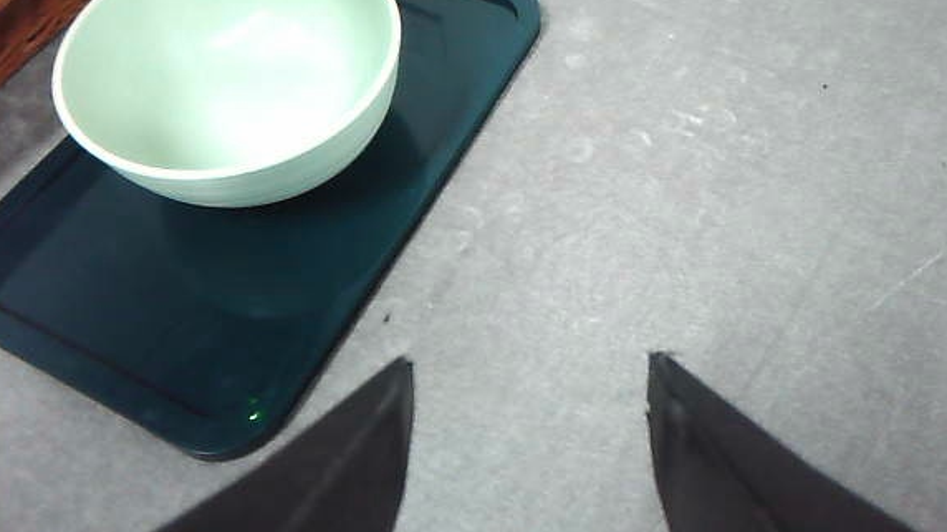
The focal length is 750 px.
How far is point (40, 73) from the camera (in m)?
0.371
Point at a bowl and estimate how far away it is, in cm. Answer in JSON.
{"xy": [229, 65], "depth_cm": 34.9}
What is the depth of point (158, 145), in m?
0.319
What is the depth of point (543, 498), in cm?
26.5
